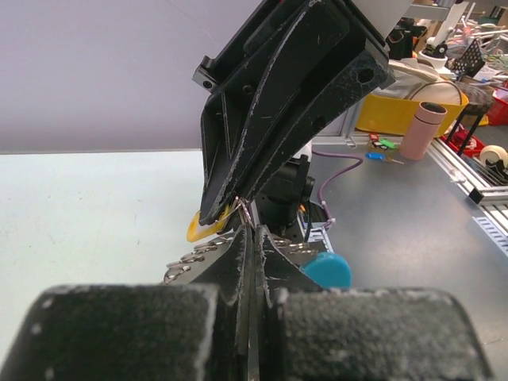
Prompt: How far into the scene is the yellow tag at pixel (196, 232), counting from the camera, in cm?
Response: 18.0 centimeters.

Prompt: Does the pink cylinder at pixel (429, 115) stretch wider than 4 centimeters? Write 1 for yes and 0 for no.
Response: 1

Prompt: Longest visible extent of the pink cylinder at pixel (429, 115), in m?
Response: 0.142 meters.

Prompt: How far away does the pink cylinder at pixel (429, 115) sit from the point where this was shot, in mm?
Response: 719 millimeters.

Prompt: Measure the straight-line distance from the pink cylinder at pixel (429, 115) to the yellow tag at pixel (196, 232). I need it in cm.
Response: 72.5 centimeters.

